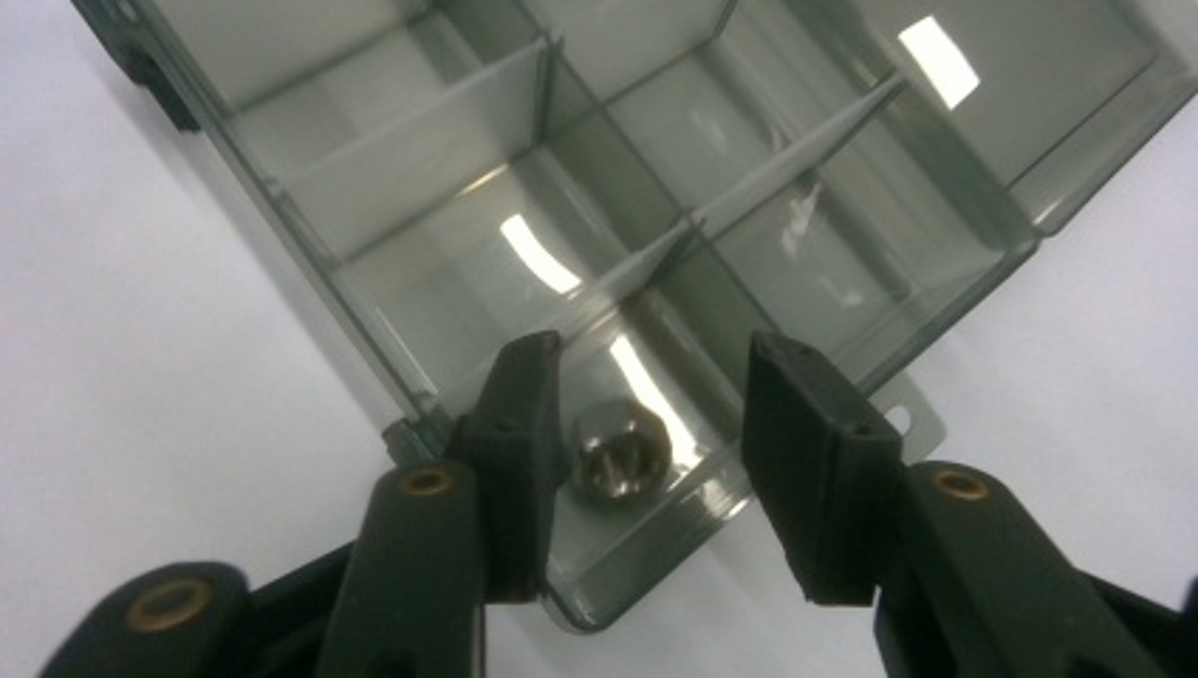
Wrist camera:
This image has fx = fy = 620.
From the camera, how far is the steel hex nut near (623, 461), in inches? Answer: The estimated depth of the steel hex nut near (623, 461) from the camera is 5.6 in.
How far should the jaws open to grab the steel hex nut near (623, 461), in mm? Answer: From the image, the width of the steel hex nut near (623, 461) is estimated at 21 mm.
